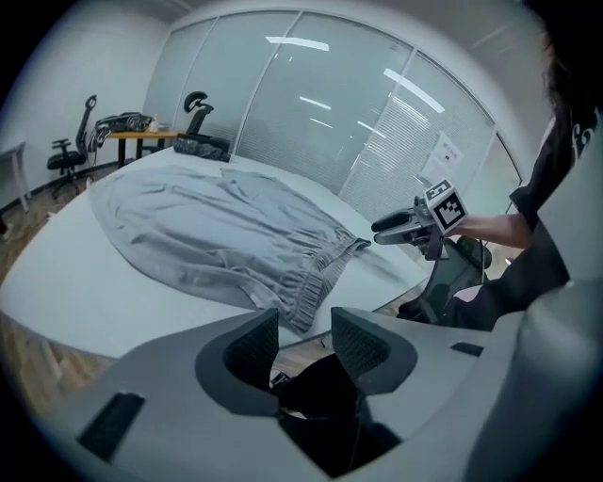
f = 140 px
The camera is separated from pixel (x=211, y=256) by one hundred fifty-five millimetres.
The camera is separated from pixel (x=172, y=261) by one hundred twenty-five millimetres.
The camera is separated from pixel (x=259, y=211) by two hundred ninety-seven millimetres.
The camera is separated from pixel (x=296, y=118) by nine hundred sixty-three millimetres.
